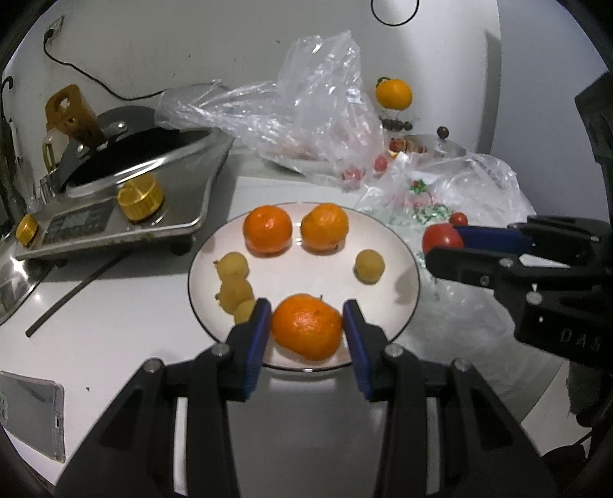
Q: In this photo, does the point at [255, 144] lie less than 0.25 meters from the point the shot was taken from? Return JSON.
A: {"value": false}
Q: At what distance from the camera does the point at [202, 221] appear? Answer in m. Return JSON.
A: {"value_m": 0.167}
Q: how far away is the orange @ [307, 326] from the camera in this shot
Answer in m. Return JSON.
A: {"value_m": 0.110}
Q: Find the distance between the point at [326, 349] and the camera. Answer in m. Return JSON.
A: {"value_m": 0.111}
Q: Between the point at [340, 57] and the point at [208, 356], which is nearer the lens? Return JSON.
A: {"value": "point at [208, 356]"}
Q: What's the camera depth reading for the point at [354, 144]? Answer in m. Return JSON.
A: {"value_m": 0.328}
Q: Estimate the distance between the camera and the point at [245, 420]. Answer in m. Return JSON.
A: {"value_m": 0.108}
